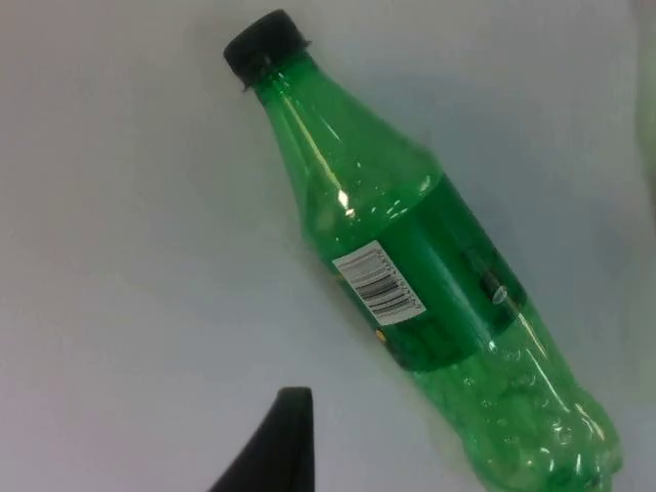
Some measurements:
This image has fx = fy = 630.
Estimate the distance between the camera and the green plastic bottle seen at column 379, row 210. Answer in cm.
23.2
